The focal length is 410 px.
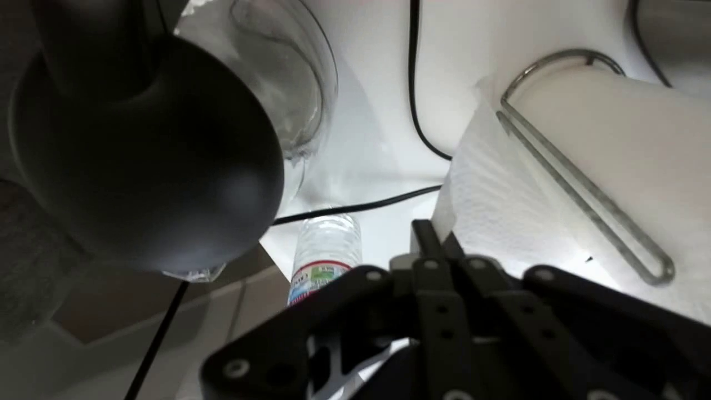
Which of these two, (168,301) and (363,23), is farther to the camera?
(168,301)

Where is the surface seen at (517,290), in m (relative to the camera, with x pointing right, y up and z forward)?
(0.042, -0.023, 0.107)

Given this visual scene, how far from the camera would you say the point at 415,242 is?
15.6cm

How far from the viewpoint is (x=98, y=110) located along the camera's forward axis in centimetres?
14.6

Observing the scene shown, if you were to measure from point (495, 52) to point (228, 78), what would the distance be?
0.874 feet

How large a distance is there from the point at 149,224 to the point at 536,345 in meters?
0.151

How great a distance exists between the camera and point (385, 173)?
1.361 ft

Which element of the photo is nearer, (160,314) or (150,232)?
(150,232)

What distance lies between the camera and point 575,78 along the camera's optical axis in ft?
1.111

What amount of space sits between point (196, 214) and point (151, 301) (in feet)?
5.350

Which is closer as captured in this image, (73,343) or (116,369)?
(116,369)

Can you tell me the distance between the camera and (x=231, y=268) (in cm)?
150.9

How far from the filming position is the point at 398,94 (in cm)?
37.1

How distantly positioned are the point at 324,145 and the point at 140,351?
58.46 inches

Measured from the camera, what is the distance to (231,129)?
0.543 feet

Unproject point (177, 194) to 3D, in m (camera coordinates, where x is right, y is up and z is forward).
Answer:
(-0.073, 0.003, 0.165)

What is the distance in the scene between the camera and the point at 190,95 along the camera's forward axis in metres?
0.156
